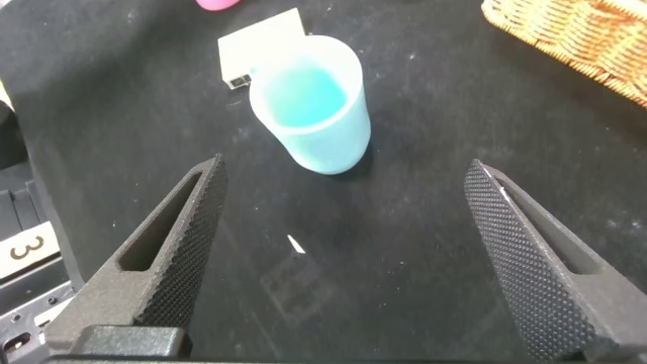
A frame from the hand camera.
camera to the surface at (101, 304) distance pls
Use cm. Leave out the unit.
7.0
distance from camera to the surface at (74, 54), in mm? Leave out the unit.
461
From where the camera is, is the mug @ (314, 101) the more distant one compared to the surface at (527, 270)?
Yep
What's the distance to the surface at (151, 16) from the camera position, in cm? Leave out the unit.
44.5
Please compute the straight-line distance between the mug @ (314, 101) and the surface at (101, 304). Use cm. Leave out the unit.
22.8
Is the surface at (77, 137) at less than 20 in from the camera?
Yep
